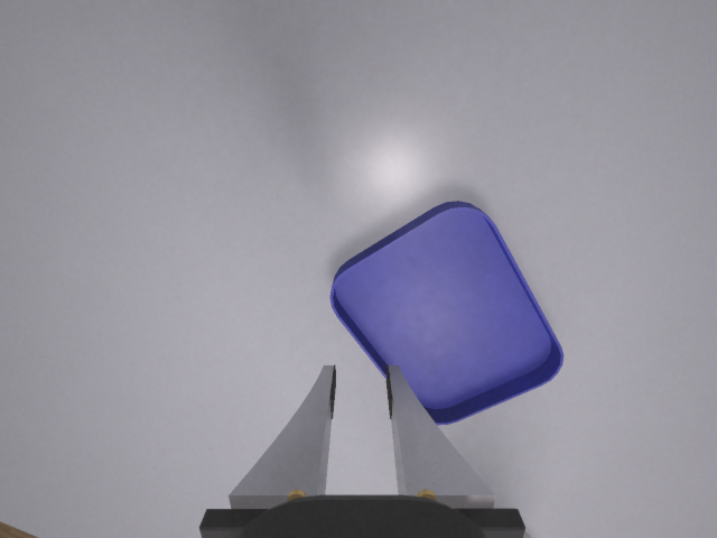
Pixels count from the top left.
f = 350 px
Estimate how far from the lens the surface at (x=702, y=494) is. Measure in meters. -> 0.339 m
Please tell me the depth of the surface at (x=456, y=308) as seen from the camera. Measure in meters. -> 0.268 m
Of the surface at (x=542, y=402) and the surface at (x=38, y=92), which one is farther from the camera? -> the surface at (x=542, y=402)
